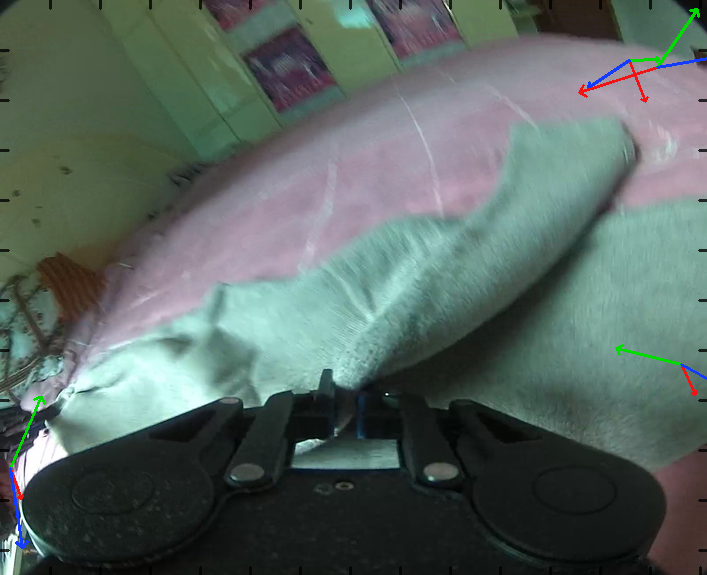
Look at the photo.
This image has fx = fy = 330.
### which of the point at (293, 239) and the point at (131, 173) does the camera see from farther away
The point at (131, 173)

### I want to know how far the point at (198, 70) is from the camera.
1.54 metres

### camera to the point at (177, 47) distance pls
1.40 metres

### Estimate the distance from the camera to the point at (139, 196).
1.39 metres

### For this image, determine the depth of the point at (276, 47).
1.46 metres

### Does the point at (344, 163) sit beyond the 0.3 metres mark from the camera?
Yep

